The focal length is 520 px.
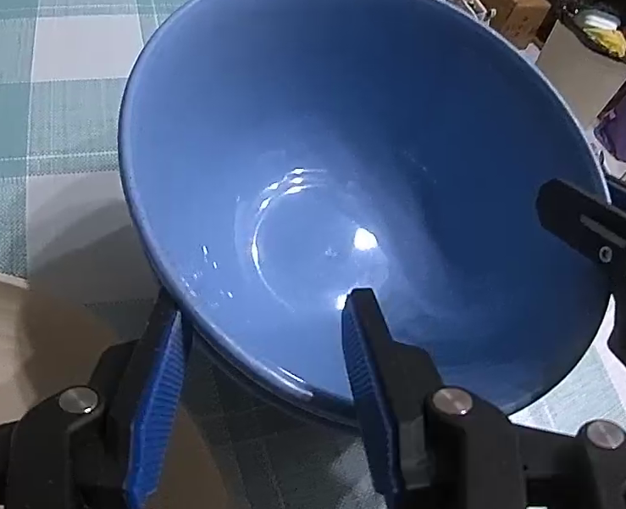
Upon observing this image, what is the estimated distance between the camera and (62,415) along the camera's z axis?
74 mm

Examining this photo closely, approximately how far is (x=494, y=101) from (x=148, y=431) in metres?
0.178

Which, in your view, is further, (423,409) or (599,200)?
(599,200)

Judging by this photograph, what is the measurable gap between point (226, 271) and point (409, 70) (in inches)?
4.34

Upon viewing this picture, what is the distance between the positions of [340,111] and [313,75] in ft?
0.063

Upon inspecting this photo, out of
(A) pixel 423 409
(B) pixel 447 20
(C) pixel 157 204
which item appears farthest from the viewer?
(B) pixel 447 20

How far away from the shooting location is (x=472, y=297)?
195mm

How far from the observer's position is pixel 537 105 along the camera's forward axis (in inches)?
7.27

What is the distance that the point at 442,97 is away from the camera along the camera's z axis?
203 millimetres

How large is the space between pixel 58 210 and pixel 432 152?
0.188 metres

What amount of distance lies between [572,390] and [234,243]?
235 mm

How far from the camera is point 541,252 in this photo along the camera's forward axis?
18.1 centimetres

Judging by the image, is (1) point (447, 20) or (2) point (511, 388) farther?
(1) point (447, 20)

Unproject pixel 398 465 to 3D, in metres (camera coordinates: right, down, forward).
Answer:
(0.014, 0.033, 0.075)

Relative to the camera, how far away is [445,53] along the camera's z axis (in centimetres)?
19.4

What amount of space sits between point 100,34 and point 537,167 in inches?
11.57

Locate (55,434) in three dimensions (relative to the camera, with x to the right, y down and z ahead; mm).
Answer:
(-39, 30, 69)

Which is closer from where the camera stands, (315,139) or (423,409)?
(423,409)

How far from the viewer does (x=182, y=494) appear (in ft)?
0.580

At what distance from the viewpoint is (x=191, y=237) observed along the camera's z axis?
0.514 feet

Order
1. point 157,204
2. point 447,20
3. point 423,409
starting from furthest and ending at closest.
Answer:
point 447,20, point 157,204, point 423,409

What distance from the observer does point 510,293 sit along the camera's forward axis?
0.184m

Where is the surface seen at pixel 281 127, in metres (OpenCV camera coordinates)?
(-0.012, -0.049, 0.197)
